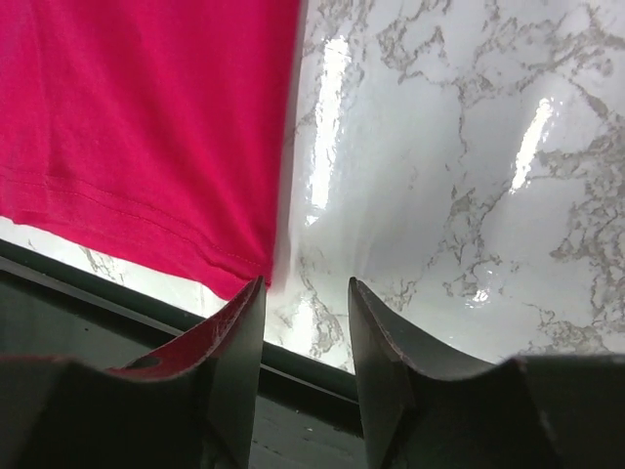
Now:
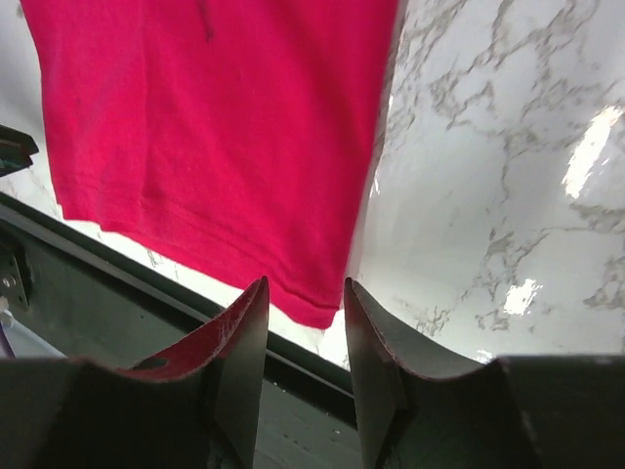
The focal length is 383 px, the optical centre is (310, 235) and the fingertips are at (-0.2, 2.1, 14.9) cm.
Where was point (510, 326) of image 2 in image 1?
[479, 290]
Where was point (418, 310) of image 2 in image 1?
[383, 284]
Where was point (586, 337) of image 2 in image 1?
[555, 292]
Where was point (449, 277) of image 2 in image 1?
[413, 245]
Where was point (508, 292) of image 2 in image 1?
[474, 254]
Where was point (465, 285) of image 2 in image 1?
[430, 252]
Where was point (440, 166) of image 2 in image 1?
[395, 124]
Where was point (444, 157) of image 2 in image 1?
[398, 114]
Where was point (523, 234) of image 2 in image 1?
[485, 190]
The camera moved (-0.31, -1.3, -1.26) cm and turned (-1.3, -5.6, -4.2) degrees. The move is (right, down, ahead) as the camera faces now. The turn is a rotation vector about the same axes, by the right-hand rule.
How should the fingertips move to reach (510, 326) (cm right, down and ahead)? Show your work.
Same point in image 1: (479, 290)
Lens distortion: small
With the camera's turn undone = (479, 290) rotated by (1.3, 5.6, 4.2) degrees = (521, 298)
Shift in y = 298 − 326 = -28 px
Pixels from centre = 298 − 235 = 63 px
Depth = (focal length × move down − pixels from centre × move ahead) ÷ shift = (383 × (-1.3) − 63 × (-1.26)) ÷ (-28) = (-497.9 − (-79.38)) ÷ (-28) = -418.52 ÷ (-28) = 14.9 cm
Right of the camera = (x − centre x) × depth ÷ focal length = (510 − 310) × 14.9 ÷ 383 = 7.8 cm
Down from the camera = (y − centre y) × depth ÷ focal length = (326 − 235) × 14.9 ÷ 383 = 3.5 cm
Offset = (right, down, depth) − fingertips = (7.8, 3.5, 14.9) − (-0.2, 2.1, 14.9) = (8.0, 1.4, 0.0) cm
Between the fingers? no
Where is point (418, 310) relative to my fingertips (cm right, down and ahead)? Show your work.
Same point in image 1: (383, 284)
Lens distortion: small
With the camera's turn undone = (383, 284) rotated by (1.3, 5.6, 4.2) degrees = (419, 283)
Shift in y = 283 − 310 = -27 px
Pixels from centre = 283 − 235 = 48 px
Depth = (focal length × move down − pixels from centre × move ahead) ÷ shift = (383 × (-1.3) − 48 × (-1.26)) ÷ (-27) = (-497.9 − (-60.48)) ÷ (-27) = -437.42 ÷ (-27) = 16.2 cm
Right of the camera = (x − centre x) × depth ÷ focal length = (418 − 310) × 16.2 ÷ 383 = 4.6 cm
Down from the camera = (y − centre y) × depth ÷ focal length = (310 − 235) × 16.2 ÷ 383 = 3.2 cm
Offset = (right, down, depth) − fingertips = (4.6, 3.2, 16.2) − (-0.2, 2.1, 14.9) = (4.8, 1.1, 1.3) cm
Between the fingers? maybe
